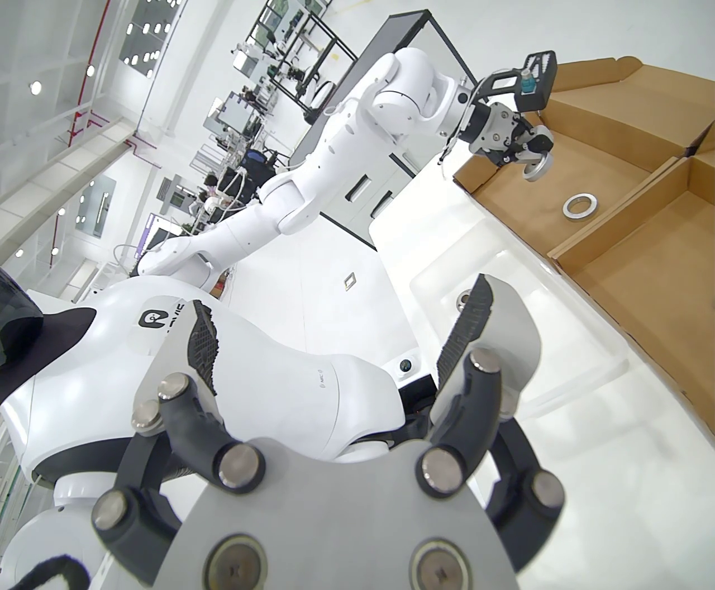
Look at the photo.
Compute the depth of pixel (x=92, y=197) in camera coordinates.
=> approx. 4.907 metres
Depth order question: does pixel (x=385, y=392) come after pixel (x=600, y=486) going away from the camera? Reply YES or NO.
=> YES
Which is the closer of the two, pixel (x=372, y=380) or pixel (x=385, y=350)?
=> pixel (x=372, y=380)
